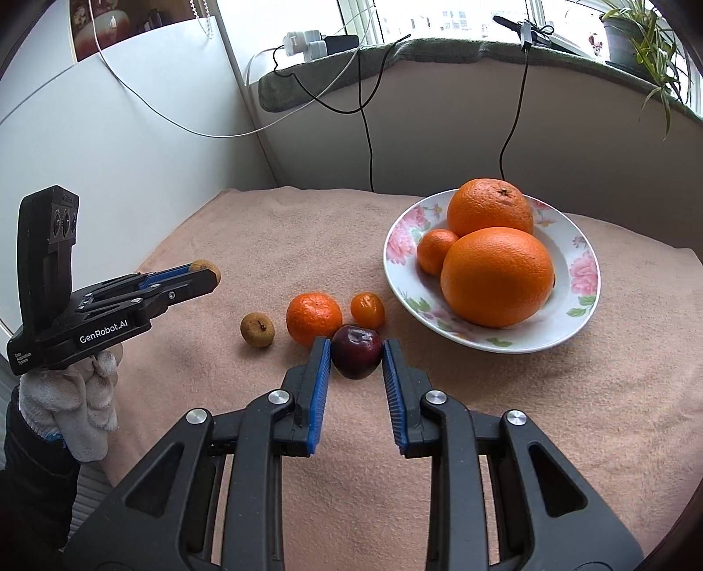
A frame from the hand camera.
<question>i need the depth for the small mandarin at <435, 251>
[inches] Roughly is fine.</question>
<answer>Depth: 7 inches.</answer>
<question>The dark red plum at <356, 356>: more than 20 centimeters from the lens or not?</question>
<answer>No</answer>
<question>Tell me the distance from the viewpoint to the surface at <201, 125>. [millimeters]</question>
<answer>388 millimeters.</answer>
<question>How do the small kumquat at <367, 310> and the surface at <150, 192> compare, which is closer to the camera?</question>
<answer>The small kumquat at <367, 310> is closer to the camera.</answer>
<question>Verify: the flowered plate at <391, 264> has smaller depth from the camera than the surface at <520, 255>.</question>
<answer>No</answer>
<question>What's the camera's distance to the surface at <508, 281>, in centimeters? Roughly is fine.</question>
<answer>The depth is 13 centimeters.</answer>
